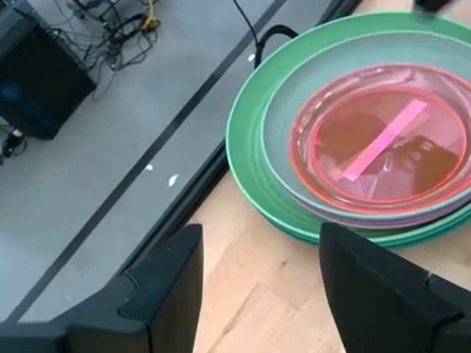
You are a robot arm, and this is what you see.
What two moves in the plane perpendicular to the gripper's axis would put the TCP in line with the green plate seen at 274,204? 1.4 in right / 3.3 in down
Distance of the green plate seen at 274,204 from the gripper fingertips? 9.3 in
